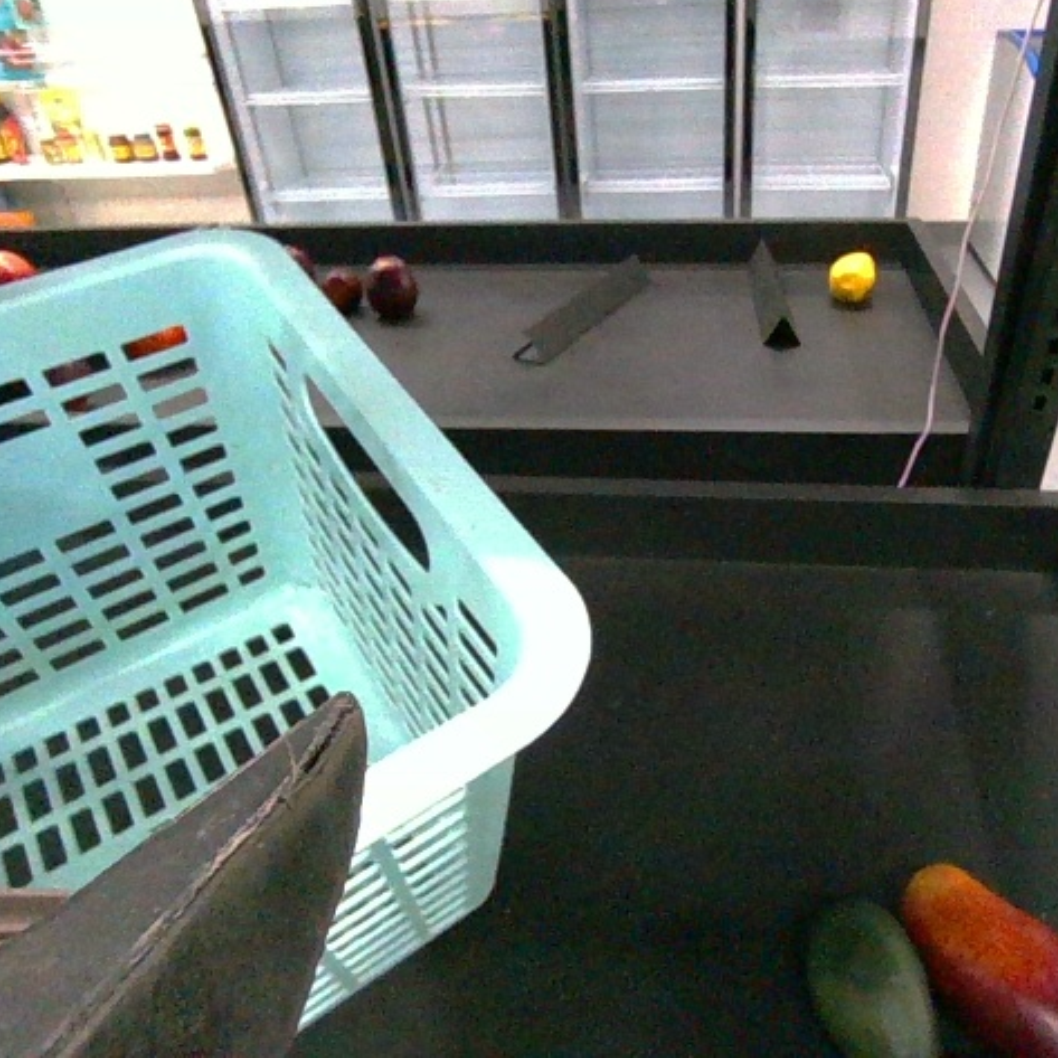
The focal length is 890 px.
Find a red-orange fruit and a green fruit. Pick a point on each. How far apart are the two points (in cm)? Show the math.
Red-orange fruit: pixel (1005, 960), depth ≈ 43.5 cm
Green fruit: pixel (871, 978), depth ≈ 43.4 cm
Offset in the image plane ≈ 6.7 cm
Depth offset = 43.5 - 43.4 = 0.1 cm
Distance = √(offset in the image plane² + depth offset²) = √(6.7² + 0.1²) = 6.7 cm
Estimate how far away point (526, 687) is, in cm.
22.3
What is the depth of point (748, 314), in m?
1.30
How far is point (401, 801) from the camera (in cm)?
20.3
